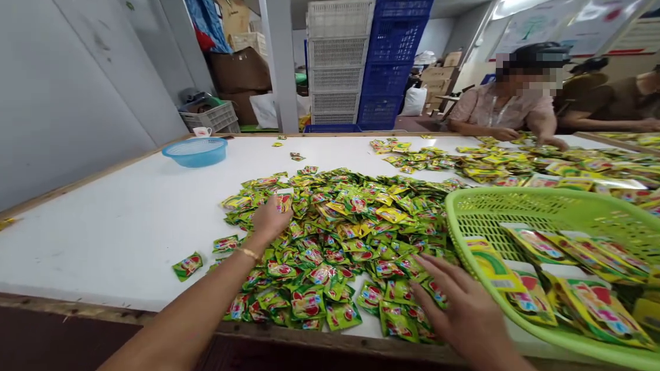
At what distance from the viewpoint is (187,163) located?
0.80 m

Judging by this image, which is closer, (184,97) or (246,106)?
(184,97)

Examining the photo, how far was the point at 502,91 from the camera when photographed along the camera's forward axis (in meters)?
1.01

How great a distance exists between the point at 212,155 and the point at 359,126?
193.0 cm

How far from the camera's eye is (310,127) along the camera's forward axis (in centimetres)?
232.2

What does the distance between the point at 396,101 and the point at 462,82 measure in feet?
6.14

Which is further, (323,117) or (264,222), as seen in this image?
(323,117)

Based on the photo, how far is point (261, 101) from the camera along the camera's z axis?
77.34 inches

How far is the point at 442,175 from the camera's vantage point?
79.4 centimetres

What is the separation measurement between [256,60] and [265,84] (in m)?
0.30

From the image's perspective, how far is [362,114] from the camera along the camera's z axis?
2251 mm

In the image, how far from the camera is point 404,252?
1.394 feet

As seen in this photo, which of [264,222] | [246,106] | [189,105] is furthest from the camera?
[246,106]

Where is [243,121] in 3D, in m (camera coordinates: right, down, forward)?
(-1.163, -1.129, 2.284)

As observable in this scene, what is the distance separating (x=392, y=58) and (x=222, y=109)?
174.6cm

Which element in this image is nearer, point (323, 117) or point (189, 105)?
point (189, 105)

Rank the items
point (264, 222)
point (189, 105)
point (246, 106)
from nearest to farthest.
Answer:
point (264, 222)
point (189, 105)
point (246, 106)

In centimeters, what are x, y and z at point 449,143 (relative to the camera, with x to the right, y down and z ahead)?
(64.0, -30.8, 108.4)

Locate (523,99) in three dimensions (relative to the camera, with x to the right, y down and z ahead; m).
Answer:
(0.993, -0.592, 1.066)

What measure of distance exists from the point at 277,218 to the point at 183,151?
2.488 ft

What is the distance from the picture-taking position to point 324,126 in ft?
7.66

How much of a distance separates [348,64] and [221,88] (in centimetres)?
149.0

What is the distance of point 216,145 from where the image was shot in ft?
2.76
